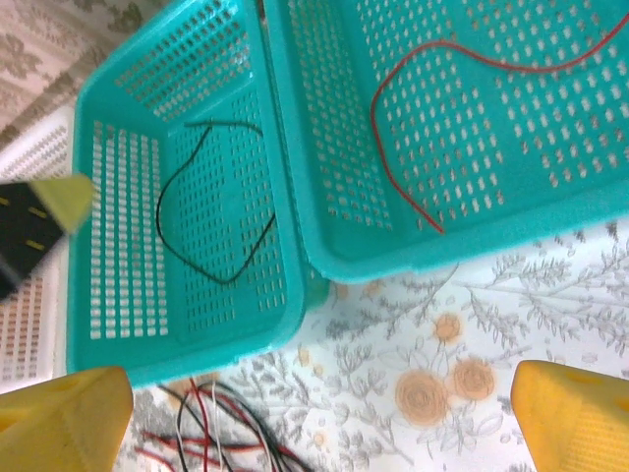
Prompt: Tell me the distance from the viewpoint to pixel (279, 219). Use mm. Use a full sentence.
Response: Pixel (279, 219) has a depth from the camera of 255 mm.

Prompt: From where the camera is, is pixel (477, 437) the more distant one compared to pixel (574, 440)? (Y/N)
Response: Y

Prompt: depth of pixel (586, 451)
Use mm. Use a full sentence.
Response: The camera sees pixel (586, 451) at a depth of 70 mm.

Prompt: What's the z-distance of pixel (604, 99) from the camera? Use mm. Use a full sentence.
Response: From the viewpoint of this photo, pixel (604, 99) is 262 mm away.

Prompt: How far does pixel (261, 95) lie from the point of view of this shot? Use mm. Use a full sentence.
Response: Relative to the camera, pixel (261, 95) sits at a depth of 288 mm.

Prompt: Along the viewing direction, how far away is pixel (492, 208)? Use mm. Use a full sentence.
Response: Pixel (492, 208) is at a depth of 285 mm.

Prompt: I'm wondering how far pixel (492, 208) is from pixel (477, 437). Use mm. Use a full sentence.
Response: In the real scene, pixel (477, 437) and pixel (492, 208) are separated by 162 mm, point to point.

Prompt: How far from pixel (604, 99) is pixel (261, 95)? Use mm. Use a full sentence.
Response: Pixel (261, 95) and pixel (604, 99) are 242 mm apart.

